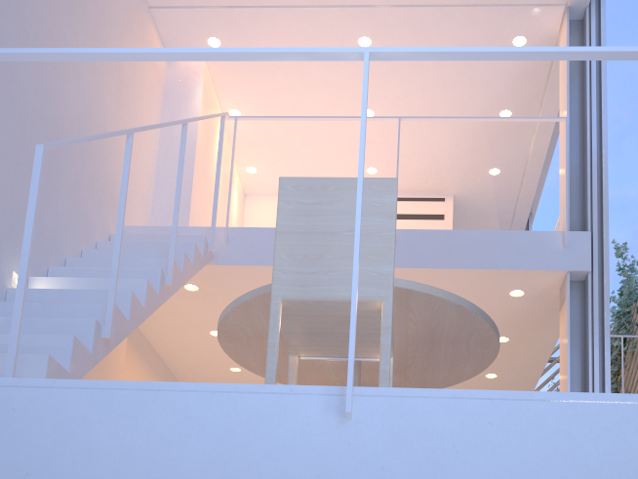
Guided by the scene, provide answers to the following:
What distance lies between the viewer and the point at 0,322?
2100mm

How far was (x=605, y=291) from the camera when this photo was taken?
10.2 feet

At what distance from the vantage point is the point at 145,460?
1.04m

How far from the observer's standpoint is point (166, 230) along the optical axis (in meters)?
3.41

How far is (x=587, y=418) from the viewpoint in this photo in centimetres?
101

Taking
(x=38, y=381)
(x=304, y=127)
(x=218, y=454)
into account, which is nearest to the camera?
(x=218, y=454)

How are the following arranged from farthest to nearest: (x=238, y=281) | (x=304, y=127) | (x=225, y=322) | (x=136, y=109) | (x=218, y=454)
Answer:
(x=304, y=127) → (x=136, y=109) → (x=238, y=281) → (x=225, y=322) → (x=218, y=454)

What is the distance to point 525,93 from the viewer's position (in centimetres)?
419

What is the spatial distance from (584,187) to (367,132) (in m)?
1.42

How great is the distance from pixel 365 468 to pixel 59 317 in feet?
4.27

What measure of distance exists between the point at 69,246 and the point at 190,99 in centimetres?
136

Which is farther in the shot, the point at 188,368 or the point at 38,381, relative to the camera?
the point at 188,368

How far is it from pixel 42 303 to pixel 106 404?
4.10ft

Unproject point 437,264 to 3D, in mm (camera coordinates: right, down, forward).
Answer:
(456, 97, 3224)

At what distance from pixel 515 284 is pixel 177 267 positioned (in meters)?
1.34

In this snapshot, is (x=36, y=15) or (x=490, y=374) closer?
(x=36, y=15)

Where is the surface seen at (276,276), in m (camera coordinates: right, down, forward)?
(-0.07, 0.06, 1.32)

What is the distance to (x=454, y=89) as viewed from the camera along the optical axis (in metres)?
4.21

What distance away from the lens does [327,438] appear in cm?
103

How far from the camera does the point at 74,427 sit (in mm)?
1069

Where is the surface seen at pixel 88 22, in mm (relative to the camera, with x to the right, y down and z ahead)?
(-793, -696, 3218)

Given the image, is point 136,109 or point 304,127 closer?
point 136,109

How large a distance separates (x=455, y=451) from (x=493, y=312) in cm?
257
